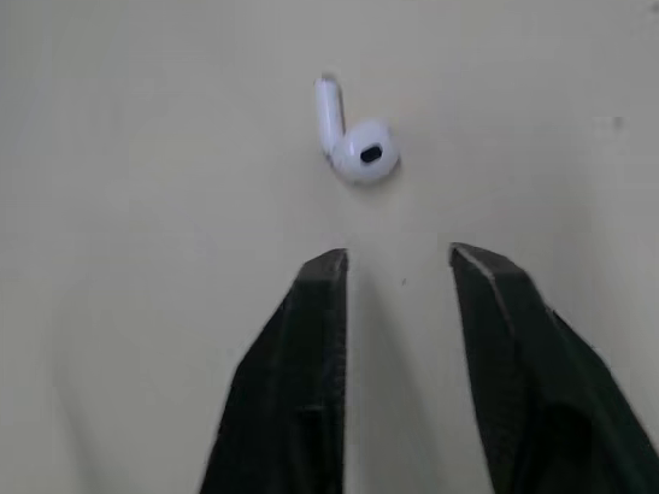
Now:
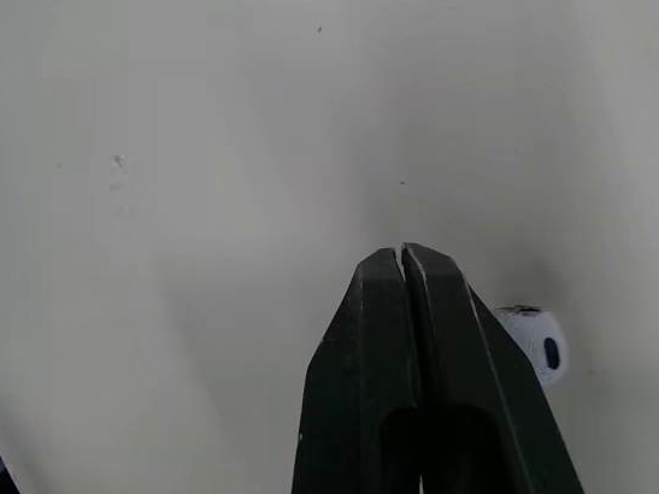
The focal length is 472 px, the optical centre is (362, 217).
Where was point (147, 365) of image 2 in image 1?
[116, 319]
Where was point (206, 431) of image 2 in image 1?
[156, 390]
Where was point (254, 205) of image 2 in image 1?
[234, 184]
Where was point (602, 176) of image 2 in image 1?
[535, 188]
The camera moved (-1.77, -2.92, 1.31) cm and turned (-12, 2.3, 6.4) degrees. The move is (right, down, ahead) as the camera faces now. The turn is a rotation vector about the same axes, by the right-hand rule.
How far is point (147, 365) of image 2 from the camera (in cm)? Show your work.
Same point in image 1: (116, 319)
Lens distortion: small
Without the rotation = (116, 319) rotated by (12, -2.3, -6.4) degrees = (106, 247)
Disparity in y = 247 - 365 = -118 px
Pixels from centre = 247 - 217 = 30 px
Depth = (focal length * move down - pixels from centre * move ahead) / disparity = (472 * (-2.92) - 30 * 1.31) / (-118) = (-1378.24 - 39.3) / (-118) = -1417.54 / (-118) = 12.0 cm
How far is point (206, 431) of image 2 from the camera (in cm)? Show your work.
Same point in image 1: (156, 390)
Lens distortion: small
Without the rotation = (156, 390) rotated by (12, -2.3, -6.4) degrees = (160, 308)
Disparity in y = 308 - 431 = -123 px
Pixels from centre = 308 - 217 = 91 px
Depth = (focal length * move down - pixels from centre * move ahead) / disparity = (472 * (-2.92) - 91 * 1.31) / (-123) = (-1378.24 - 119.21) / (-123) = -1497.45 / (-123) = 12.2 cm
